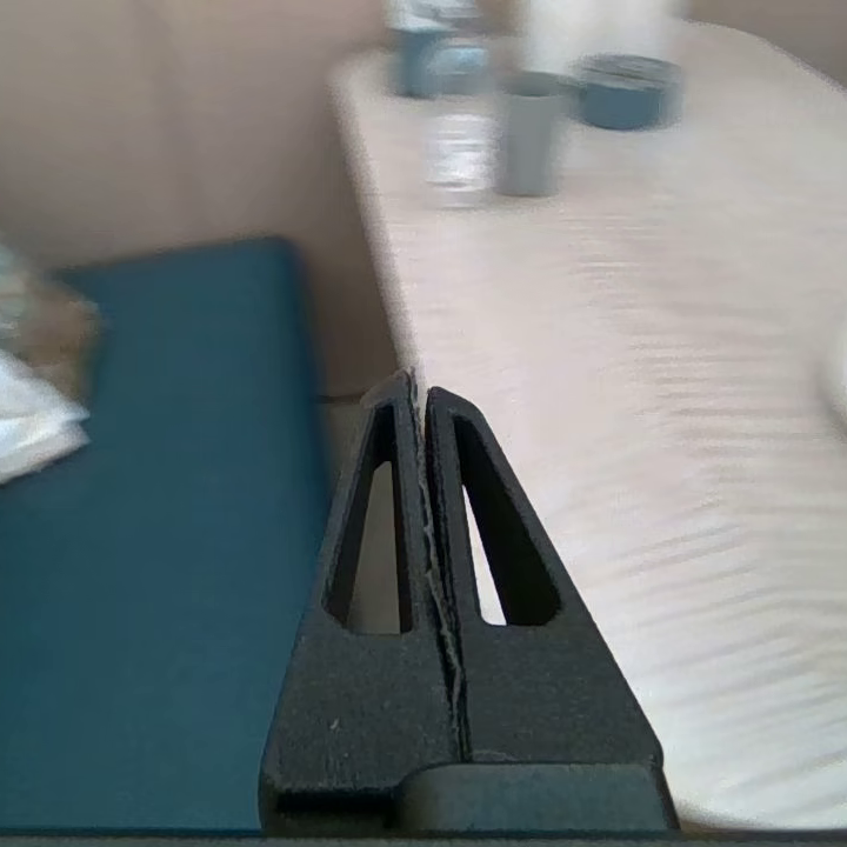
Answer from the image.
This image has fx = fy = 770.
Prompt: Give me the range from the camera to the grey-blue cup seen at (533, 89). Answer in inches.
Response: 31.7 inches

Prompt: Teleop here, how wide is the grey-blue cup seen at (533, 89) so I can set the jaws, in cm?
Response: 6.2 centimeters

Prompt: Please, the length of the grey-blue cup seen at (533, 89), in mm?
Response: 127 millimeters

